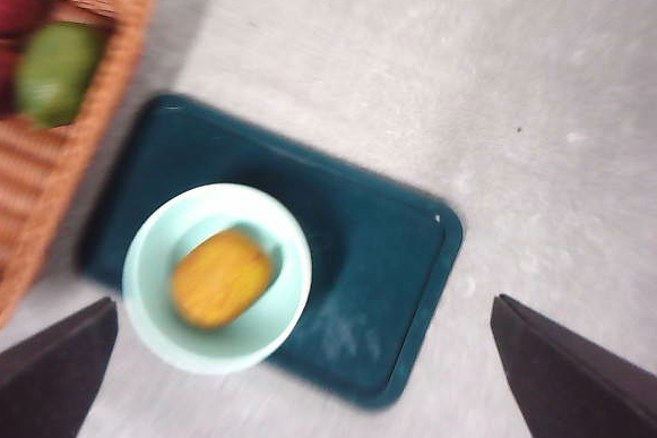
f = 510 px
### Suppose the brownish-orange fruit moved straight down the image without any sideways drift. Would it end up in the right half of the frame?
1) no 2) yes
1) no

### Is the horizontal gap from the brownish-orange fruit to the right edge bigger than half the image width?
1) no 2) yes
2) yes

